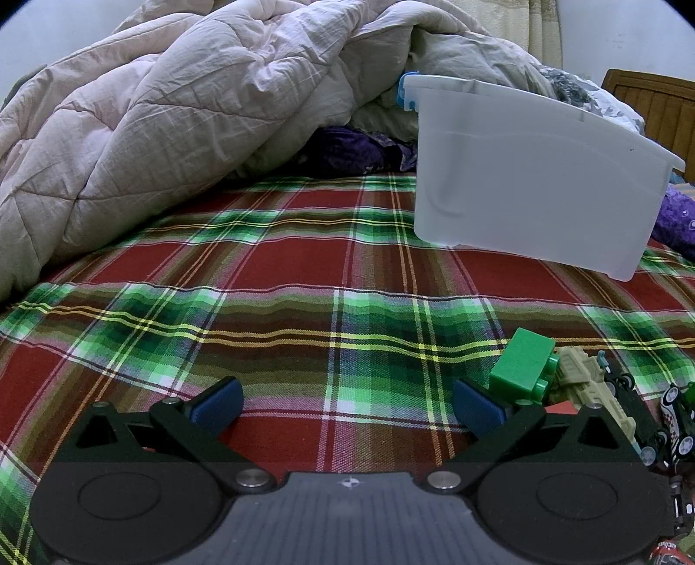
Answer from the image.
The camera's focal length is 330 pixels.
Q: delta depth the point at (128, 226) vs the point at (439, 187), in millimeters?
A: about 83 millimetres
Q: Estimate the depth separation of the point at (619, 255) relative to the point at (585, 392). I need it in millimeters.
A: about 113 millimetres
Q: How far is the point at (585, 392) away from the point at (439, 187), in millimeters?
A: about 188 millimetres
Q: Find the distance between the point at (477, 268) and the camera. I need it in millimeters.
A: about 231 millimetres
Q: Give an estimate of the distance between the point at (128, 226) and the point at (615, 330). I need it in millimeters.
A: about 492 millimetres
